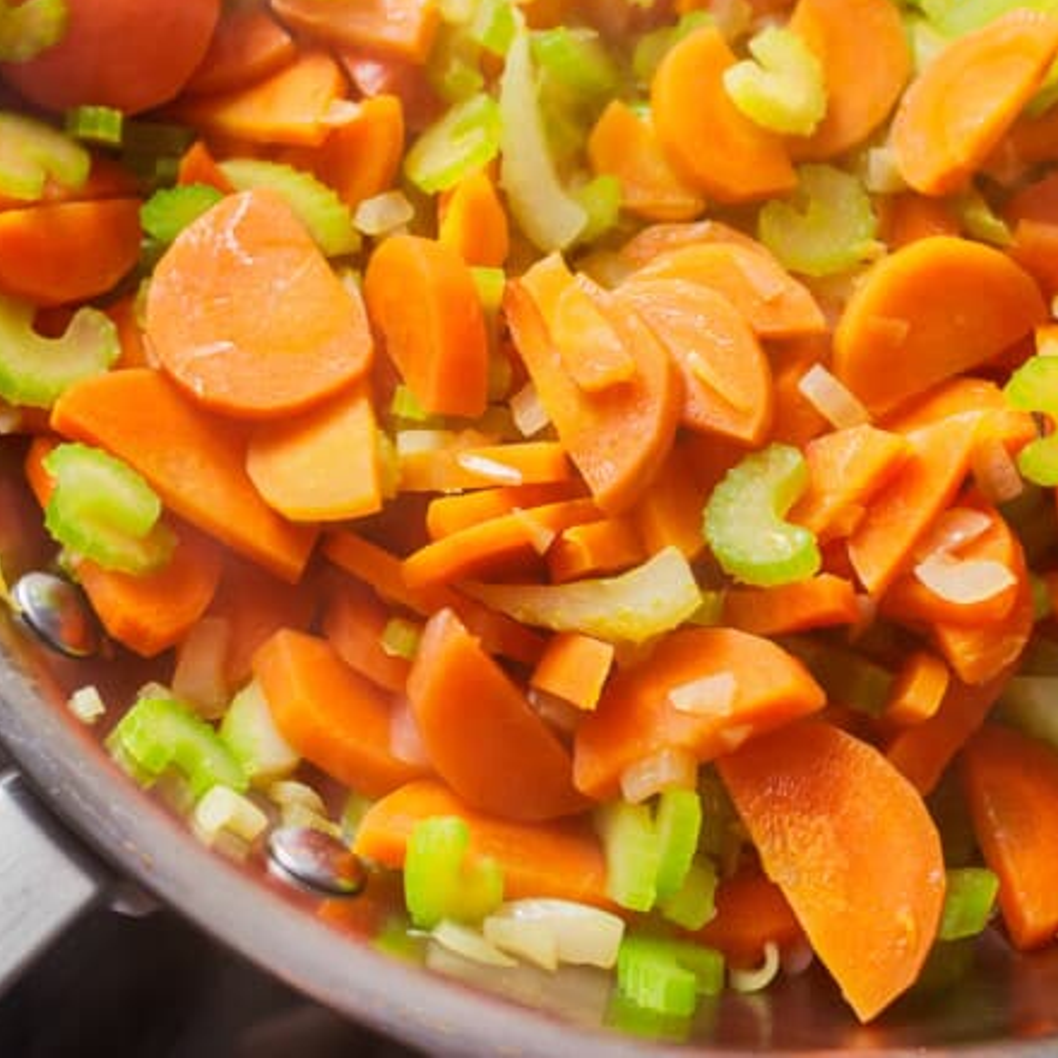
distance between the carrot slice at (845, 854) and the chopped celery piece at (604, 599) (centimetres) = 4.5
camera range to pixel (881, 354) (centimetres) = 36.3
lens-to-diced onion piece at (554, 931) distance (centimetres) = 32.9
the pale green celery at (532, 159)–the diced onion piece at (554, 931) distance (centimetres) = 10.6
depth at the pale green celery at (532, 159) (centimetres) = 36.4
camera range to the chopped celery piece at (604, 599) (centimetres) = 33.9
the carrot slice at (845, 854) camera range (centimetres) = 33.5
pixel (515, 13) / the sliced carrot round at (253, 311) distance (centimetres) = 5.9
